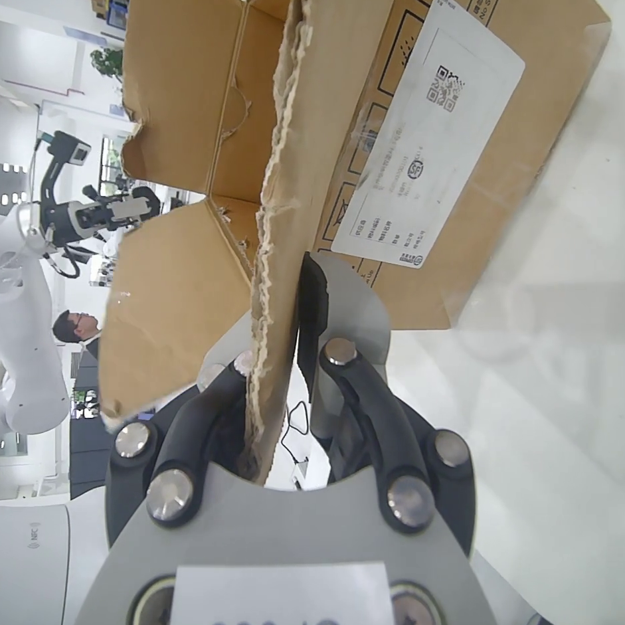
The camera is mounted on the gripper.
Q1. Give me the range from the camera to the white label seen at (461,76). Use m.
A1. The white label seen at (461,76) sits about 0.147 meters away.

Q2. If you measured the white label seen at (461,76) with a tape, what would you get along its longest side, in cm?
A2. I'd put the white label seen at (461,76) at 12.4 centimeters.

